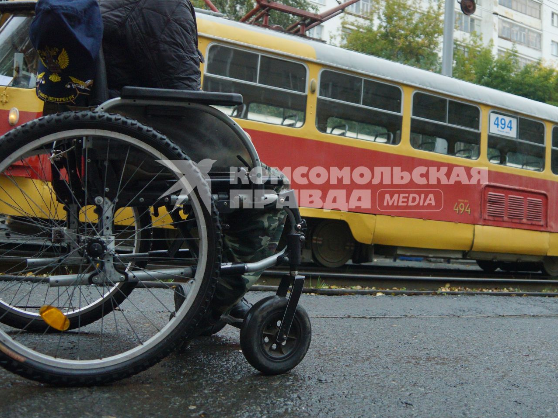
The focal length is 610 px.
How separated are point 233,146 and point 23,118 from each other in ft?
15.9

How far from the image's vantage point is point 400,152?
8.15 meters

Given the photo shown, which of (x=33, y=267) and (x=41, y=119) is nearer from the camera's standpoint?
(x=41, y=119)

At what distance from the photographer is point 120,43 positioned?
2161 millimetres

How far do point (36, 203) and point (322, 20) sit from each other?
7.67 metres

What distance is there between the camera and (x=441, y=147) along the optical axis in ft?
28.1

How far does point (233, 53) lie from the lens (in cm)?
708

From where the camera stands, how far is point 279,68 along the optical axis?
7.35 metres

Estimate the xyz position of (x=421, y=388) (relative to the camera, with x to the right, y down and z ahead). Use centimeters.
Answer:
(53, 67, 225)

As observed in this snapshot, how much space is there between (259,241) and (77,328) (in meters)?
1.00

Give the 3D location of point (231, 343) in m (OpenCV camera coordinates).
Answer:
(-0.21, 0.61, 2.82)

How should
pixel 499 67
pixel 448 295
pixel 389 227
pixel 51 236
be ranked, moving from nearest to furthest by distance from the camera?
pixel 51 236 < pixel 448 295 < pixel 389 227 < pixel 499 67

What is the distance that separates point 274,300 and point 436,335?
1.44 metres

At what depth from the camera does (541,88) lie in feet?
87.8

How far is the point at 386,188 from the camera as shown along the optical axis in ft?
26.4

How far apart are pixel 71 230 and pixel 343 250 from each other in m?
6.26

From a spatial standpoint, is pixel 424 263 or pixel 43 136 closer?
pixel 43 136

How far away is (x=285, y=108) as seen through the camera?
7.40m

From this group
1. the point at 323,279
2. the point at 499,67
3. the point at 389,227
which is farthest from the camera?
the point at 499,67

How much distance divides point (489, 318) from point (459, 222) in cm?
475

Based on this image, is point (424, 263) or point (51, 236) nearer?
point (51, 236)

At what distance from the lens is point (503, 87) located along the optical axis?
26.9 m

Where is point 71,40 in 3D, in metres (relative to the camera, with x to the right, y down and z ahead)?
(-0.63, -0.52, 1.89)
